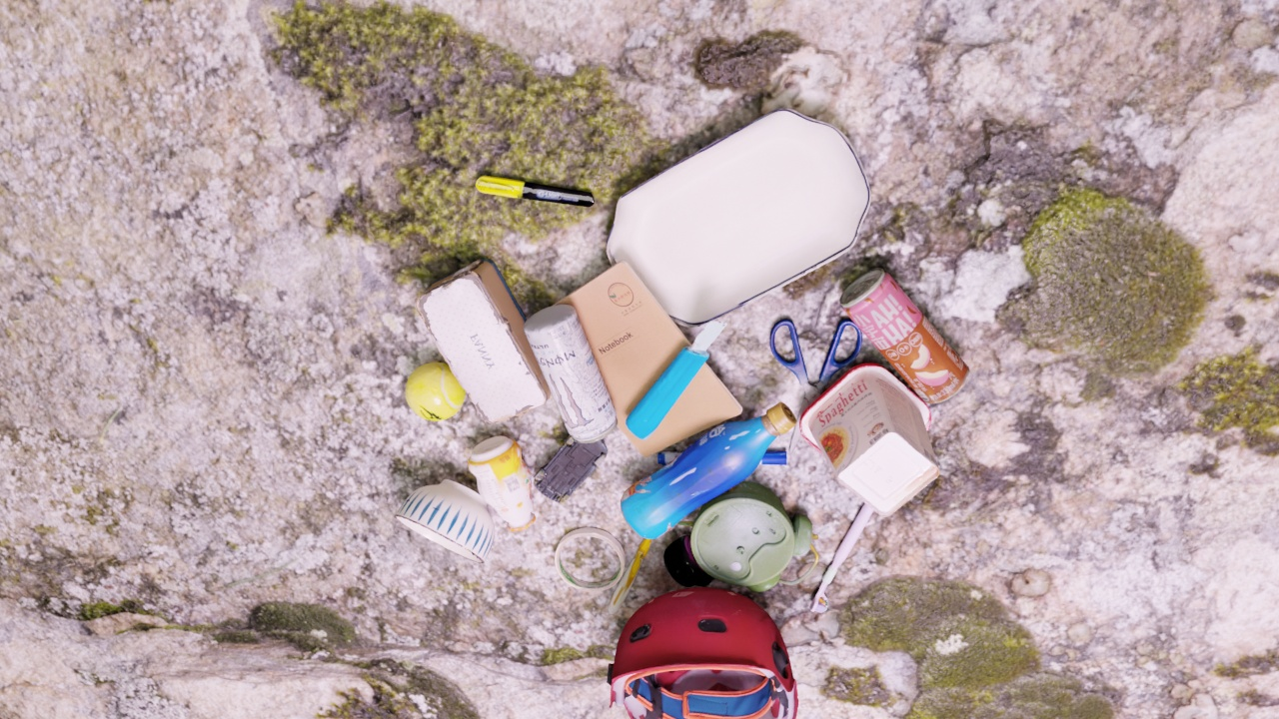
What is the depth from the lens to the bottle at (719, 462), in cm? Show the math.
Edges: (626, 521), (791, 411)
True span across the view ~ 21.6 cm
Span in the image = sqrt((791 - 626)**2 + (521 - 411)**2) = 198 px
Focal length ~ 920 px
Distance = focal length * true span / span in the image = 920 * 21.6 / 198 = 100.4 cm
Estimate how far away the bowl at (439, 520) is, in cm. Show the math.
Edges: (409, 495), (495, 537)
True span across the view ~ 11.1 cm
Span in the image = sqrt((495 - 409)**2 + (537 - 495)**2) = 96 px
Distance = focal length * true span / span in the image = 920 * 11.1 / 96 = 106.4 cm
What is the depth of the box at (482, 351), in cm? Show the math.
Edges: (451, 275), (520, 413)
True span across the view ~ 16.9 cm
Span in the image = sqrt((520 - 451)**2 + (413 - 275)**2) = 154 px
Distance = focal length * true span / span in the image = 920 * 16.9 / 154 = 101.0 cm
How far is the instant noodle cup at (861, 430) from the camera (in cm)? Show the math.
Edges: (831, 385), (924, 488)
True span across the view ~ 14.3 cm
Span in the image = sqrt((924 - 831)**2 + (488 - 385)**2) = 139 px
Distance = focal length * true span / span in the image = 920 * 14.3 / 139 = 94.6 cm
